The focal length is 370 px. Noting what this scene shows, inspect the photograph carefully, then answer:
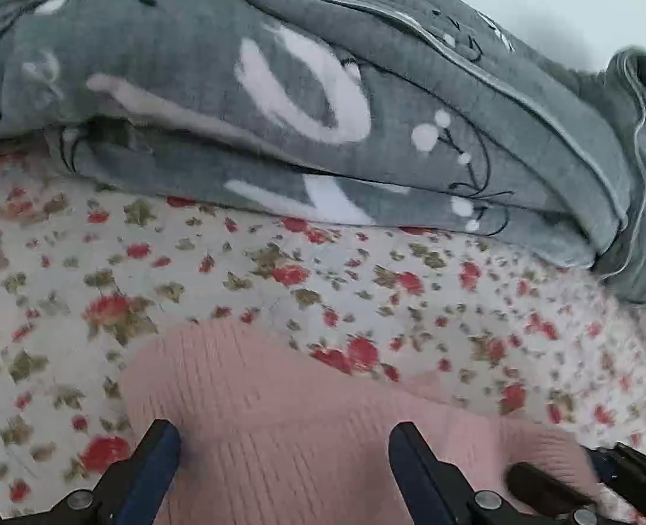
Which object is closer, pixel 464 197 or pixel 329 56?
pixel 329 56

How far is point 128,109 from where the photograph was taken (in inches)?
7.08

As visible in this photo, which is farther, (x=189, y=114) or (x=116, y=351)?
(x=189, y=114)

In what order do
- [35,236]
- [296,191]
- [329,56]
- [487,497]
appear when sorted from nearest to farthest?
1. [487,497]
2. [35,236]
3. [329,56]
4. [296,191]

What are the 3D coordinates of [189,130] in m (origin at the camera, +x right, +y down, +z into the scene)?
(-0.079, -0.085, 0.207)

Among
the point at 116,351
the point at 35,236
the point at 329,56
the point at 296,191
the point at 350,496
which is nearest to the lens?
the point at 350,496

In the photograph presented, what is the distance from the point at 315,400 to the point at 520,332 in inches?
8.38

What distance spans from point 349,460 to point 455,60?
10.92 inches

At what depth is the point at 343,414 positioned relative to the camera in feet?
0.407

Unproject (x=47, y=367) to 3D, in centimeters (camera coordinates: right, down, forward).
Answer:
(-12.2, 4.1, 12.4)

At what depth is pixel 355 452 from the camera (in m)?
0.113

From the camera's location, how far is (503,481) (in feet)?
0.462

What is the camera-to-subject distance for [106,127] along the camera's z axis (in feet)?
0.668

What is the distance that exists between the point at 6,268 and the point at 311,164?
201 millimetres

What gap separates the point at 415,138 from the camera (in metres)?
0.248

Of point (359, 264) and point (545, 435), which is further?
point (359, 264)

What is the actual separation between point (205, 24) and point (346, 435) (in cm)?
21.6

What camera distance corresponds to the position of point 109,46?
149mm

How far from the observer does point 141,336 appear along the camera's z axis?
15.4 centimetres

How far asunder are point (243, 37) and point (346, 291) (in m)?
0.165

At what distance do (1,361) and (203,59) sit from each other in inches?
7.28

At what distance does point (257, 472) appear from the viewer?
0.097 meters

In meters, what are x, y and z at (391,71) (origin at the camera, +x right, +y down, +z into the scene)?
(0.051, -0.136, 0.231)
